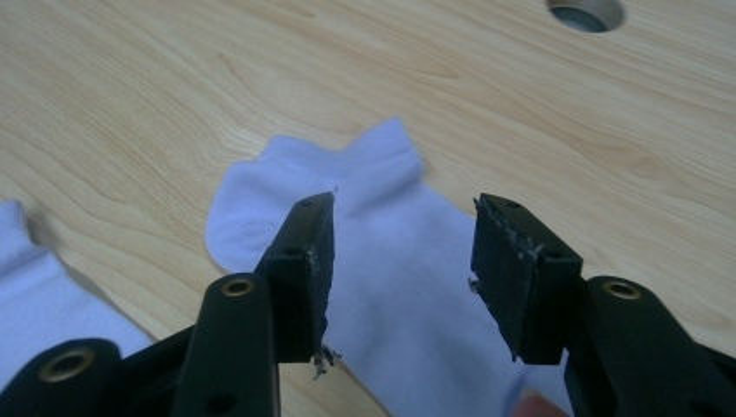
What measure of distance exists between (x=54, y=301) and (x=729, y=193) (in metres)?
0.30

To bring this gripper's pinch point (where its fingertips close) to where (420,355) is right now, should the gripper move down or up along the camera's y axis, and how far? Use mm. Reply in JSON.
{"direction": "down", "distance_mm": 50}

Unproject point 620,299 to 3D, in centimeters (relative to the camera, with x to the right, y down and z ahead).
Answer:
(4.4, 1.6, 6.5)

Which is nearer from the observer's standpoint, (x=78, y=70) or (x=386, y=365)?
(x=386, y=365)

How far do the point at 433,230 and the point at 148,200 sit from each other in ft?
0.43

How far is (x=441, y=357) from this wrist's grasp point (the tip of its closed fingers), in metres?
0.06

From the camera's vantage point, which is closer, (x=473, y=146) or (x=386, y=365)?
(x=386, y=365)

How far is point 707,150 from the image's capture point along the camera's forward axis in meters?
0.19

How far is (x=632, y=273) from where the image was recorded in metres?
0.16

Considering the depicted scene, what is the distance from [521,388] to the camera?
0.457ft

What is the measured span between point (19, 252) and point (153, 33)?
144 mm

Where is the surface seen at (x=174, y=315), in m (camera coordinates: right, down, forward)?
(-0.077, 0.043, 0.150)

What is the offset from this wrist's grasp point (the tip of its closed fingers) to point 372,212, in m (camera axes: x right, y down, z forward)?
(-0.007, -0.004, 0.060)

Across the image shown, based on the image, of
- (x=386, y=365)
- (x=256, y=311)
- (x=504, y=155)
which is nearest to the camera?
(x=256, y=311)

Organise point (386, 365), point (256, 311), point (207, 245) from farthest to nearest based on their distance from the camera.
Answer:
point (207, 245)
point (386, 365)
point (256, 311)

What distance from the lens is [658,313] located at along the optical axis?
61 mm

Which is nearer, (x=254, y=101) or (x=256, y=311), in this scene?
(x=256, y=311)

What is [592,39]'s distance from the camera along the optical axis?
0.23m

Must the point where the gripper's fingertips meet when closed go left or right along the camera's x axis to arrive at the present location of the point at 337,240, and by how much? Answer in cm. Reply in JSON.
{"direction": "left", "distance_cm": 2.2}

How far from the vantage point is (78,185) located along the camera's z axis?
0.18m

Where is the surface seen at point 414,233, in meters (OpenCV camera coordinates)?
(0.021, 0.011, 0.167)

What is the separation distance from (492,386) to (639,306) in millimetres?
91

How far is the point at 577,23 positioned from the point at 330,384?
0.26 m

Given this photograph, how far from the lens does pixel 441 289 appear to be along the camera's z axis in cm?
15.6

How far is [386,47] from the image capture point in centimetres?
22.3

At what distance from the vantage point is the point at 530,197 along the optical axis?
17.7 cm

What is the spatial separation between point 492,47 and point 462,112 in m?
0.06
